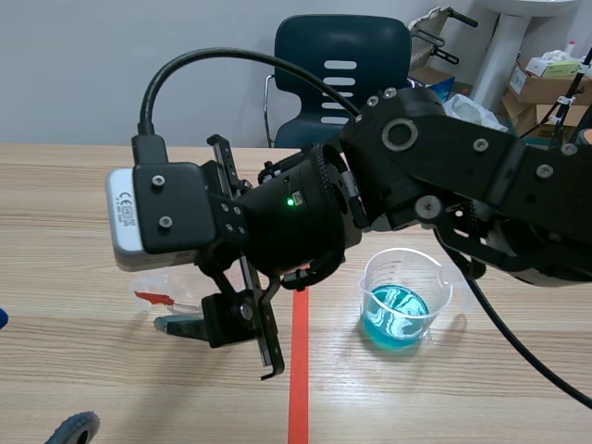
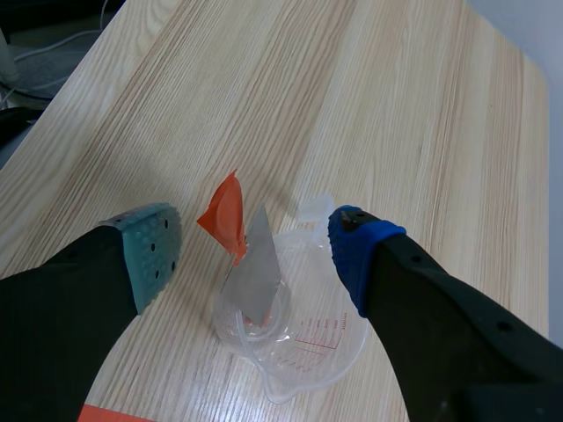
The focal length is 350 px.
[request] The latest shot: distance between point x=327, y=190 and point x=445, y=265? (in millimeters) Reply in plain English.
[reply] The distance is about 168 mm.
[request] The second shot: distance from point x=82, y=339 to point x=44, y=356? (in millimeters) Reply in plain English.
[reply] It's about 14 mm.
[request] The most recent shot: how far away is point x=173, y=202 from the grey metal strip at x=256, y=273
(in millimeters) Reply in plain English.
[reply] It comes to 102 mm.
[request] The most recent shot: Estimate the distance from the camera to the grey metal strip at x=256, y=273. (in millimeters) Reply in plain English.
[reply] Around 215 mm.
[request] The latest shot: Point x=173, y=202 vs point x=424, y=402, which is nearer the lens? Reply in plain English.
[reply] Point x=424, y=402 is the nearer one.
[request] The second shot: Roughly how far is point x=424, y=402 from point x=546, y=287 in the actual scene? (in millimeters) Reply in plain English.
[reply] Just about 492 mm.
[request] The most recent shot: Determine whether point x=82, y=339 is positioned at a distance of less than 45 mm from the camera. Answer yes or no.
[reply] No
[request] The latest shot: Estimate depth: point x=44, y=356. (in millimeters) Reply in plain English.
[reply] Around 70 mm.
